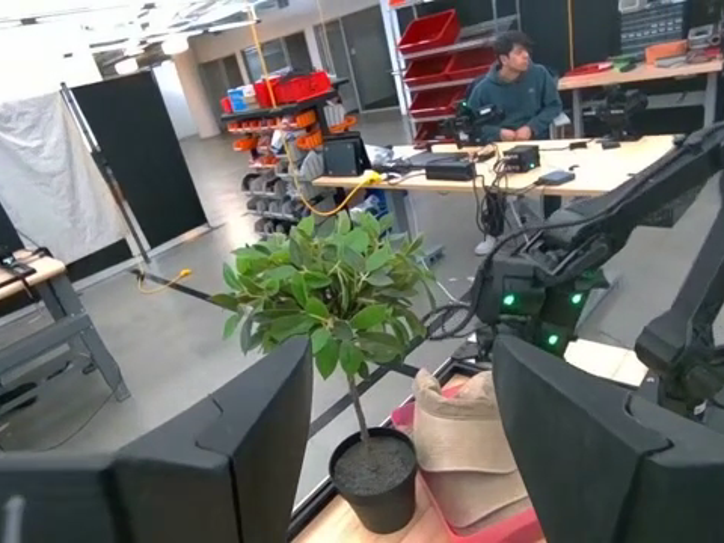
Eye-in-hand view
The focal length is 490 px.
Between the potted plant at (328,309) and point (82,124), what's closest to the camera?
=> the potted plant at (328,309)
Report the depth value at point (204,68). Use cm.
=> 516.7 centimetres
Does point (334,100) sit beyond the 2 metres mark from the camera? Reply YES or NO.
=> YES
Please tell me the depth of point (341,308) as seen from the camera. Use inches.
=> 19.6 inches
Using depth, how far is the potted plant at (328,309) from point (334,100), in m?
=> 3.058 metres
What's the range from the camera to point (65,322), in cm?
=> 253.8 centimetres
